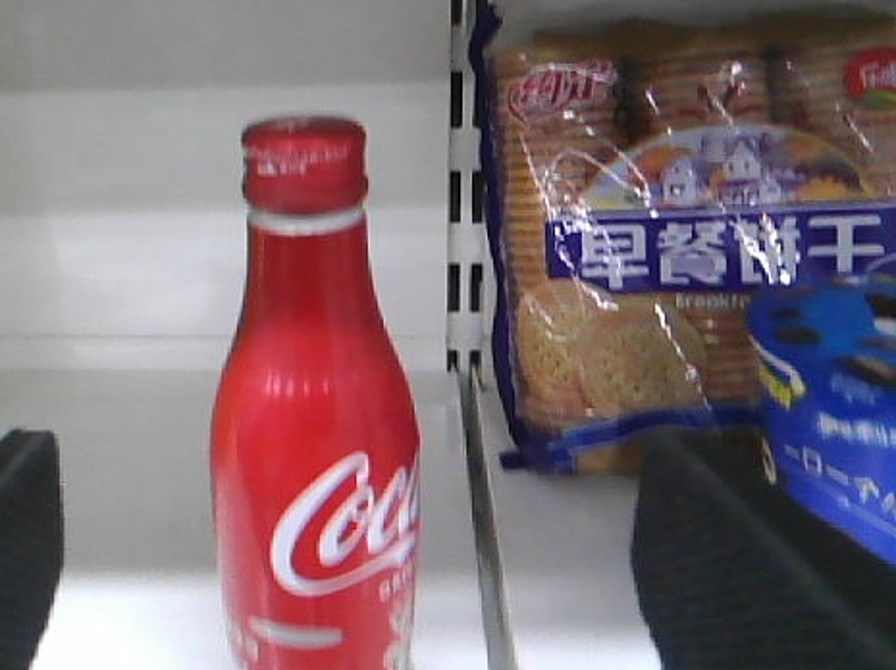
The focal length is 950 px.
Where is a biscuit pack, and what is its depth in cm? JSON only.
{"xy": [681, 170], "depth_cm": 37.5}
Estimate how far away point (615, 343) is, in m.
0.382
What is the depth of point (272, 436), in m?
0.211
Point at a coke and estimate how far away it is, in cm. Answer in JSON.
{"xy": [311, 416], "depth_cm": 20.9}
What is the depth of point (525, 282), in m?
0.398
